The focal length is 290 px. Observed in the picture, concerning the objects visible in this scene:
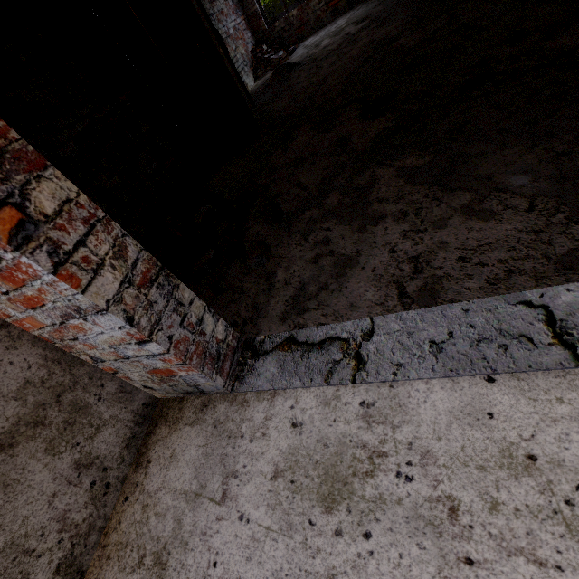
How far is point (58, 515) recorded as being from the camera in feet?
3.76

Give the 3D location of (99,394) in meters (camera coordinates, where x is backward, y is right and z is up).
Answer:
(-1.37, -0.90, -0.50)

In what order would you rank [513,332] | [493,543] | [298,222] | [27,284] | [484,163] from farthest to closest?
[298,222] > [484,163] > [513,332] > [27,284] > [493,543]

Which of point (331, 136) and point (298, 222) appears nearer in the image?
point (298, 222)

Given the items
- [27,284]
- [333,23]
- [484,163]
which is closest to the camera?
[27,284]

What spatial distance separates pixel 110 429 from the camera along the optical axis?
4.53 feet

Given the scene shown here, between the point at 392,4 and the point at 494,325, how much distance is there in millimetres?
7325

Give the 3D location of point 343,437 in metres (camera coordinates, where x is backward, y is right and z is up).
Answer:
(-1.04, 0.19, -0.53)

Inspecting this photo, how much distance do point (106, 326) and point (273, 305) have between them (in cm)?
84

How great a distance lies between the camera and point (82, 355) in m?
1.31

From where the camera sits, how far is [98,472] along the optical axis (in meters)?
1.30

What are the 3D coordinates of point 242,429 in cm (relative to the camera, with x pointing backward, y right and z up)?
(-126, -20, -61)

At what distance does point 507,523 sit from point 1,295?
65.1 inches

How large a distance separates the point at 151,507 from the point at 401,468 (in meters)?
1.06

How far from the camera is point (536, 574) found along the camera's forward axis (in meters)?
0.66

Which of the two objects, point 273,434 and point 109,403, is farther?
point 109,403

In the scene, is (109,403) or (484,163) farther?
(484,163)

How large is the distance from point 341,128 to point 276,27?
7.95 m

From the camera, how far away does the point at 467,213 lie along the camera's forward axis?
142 cm

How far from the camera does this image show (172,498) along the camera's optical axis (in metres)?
1.21

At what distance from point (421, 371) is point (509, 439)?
30 centimetres

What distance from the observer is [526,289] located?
3.47 ft

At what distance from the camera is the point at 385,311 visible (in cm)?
128
